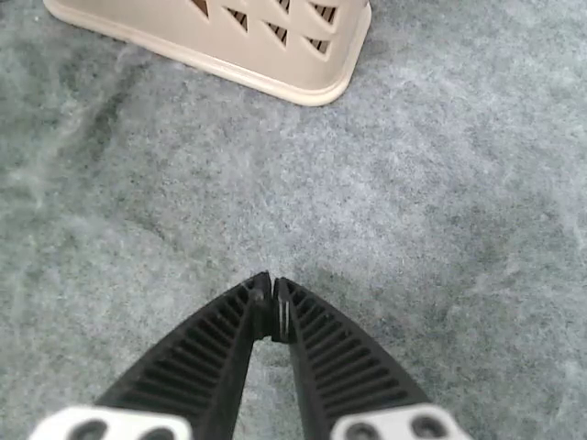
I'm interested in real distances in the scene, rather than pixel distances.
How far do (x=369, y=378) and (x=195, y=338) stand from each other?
0.042 meters

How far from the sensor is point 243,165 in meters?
0.172

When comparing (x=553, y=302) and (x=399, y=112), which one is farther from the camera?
(x=399, y=112)

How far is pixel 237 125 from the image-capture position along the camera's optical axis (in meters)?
0.177

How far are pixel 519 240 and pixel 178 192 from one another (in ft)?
0.463

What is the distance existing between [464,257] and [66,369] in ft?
0.503

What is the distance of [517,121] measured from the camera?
190mm

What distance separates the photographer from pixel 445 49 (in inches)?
7.85

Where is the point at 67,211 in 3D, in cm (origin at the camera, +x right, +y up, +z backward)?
(-9.0, 0.3, -15.9)

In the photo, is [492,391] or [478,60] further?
[478,60]

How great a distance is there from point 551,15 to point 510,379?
0.595 feet

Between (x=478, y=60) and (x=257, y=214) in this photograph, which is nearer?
(x=257, y=214)

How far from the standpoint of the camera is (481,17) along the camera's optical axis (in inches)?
8.15

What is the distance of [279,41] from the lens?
157mm

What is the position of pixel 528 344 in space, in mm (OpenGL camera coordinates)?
(86, -47, -159)

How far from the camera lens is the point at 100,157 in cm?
16.7

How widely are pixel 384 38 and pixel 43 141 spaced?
157 millimetres

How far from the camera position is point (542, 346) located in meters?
0.159

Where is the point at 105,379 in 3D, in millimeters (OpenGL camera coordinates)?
(-68, -55, -143)

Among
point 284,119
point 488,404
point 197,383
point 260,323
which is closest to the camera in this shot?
point 197,383

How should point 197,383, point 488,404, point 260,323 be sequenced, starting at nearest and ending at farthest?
point 197,383
point 260,323
point 488,404

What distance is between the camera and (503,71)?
19.8 centimetres

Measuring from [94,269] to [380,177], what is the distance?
0.388 ft
